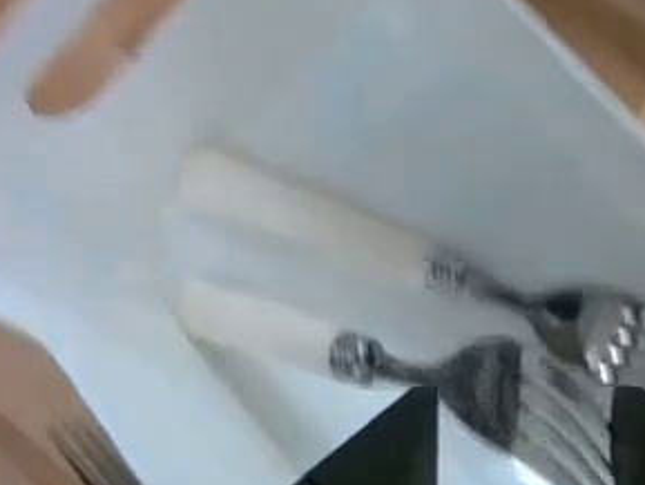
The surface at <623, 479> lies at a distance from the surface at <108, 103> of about 163 mm.
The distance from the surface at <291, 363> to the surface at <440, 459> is 53 mm.
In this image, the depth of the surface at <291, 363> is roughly 222 mm.
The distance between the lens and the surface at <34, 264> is 209 mm.
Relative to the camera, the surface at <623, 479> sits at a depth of 91 mm.
